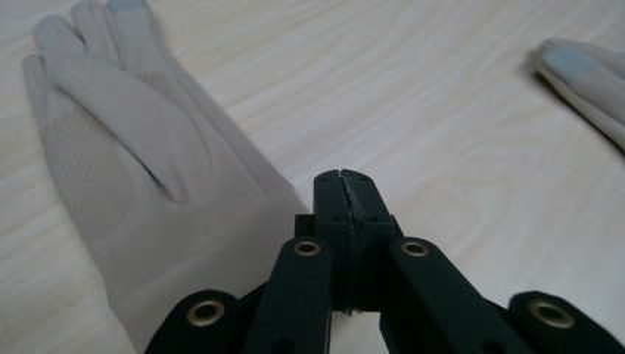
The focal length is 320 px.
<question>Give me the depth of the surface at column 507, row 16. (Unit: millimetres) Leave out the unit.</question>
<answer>249</answer>
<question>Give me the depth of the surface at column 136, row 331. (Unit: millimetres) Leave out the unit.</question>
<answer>129</answer>
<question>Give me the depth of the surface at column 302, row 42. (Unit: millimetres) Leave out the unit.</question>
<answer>221</answer>
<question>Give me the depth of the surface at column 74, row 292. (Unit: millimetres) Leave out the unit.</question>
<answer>136</answer>
